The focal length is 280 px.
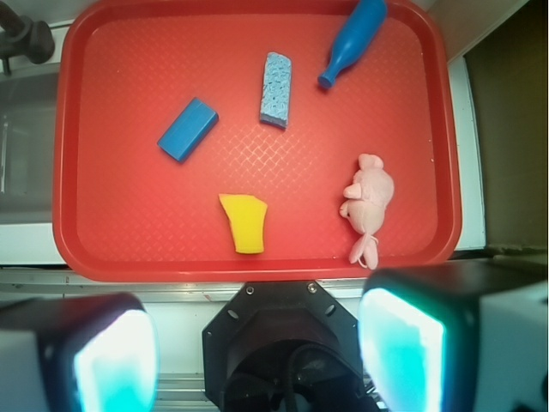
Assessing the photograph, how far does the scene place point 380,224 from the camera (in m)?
0.260

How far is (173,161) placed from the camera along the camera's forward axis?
11.11 inches

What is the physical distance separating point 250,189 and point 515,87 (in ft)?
0.915

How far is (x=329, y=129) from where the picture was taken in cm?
29.0

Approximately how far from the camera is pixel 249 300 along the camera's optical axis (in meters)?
0.260

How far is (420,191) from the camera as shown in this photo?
0.288m

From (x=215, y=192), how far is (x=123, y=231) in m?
0.099

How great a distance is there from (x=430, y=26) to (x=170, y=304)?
399 mm

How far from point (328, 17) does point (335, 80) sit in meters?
0.074

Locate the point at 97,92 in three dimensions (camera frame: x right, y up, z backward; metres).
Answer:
(-0.171, 0.123, -0.284)

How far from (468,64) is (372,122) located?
0.145 metres

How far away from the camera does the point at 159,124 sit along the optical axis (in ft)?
0.934

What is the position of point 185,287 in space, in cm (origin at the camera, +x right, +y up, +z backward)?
(-7.4, -7.7, -27.7)

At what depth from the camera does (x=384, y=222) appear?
0.284 metres

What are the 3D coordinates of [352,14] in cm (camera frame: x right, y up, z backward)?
(9.3, 20.0, -27.6)

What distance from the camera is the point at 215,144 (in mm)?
285

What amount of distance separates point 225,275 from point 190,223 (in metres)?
0.061

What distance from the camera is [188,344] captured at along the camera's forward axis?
275mm
